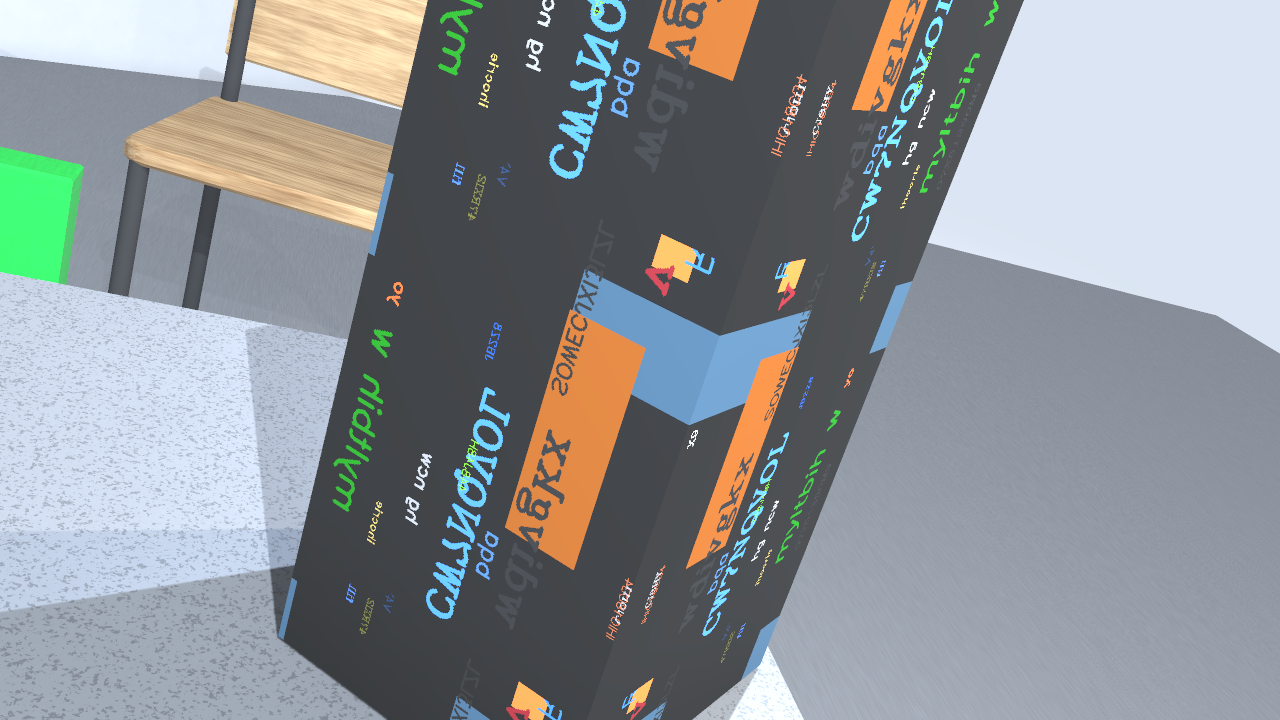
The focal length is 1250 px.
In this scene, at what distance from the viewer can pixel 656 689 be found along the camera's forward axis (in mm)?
253

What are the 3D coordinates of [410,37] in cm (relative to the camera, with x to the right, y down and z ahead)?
(-37.7, -53.0, 205.7)

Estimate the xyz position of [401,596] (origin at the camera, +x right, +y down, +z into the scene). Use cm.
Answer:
(-4.7, 4.7, 24.6)

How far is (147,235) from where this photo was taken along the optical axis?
8.836 feet

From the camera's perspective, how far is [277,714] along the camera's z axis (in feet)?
0.81

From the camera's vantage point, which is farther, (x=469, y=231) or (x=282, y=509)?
(x=282, y=509)

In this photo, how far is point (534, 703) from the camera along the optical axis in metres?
0.23

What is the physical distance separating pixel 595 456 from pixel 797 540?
3.58 inches

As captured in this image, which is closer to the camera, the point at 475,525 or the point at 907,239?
the point at 475,525

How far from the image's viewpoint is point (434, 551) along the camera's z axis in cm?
24.0

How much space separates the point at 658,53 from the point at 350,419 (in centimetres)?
9.7

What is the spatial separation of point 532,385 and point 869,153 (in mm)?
72

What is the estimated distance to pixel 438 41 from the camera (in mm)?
221

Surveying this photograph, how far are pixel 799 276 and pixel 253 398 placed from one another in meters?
0.20

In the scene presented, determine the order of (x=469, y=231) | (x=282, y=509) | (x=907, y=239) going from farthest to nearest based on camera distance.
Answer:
(x=282, y=509) > (x=907, y=239) > (x=469, y=231)

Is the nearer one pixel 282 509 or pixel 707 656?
pixel 707 656

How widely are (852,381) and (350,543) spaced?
11.1 cm

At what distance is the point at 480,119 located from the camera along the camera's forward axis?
219 millimetres

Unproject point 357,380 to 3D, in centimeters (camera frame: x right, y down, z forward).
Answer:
(-5.5, 0.4, 24.4)

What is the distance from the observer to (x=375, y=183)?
189.4 cm

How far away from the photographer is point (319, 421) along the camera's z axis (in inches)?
14.36

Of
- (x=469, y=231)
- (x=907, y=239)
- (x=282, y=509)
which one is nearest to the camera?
(x=469, y=231)
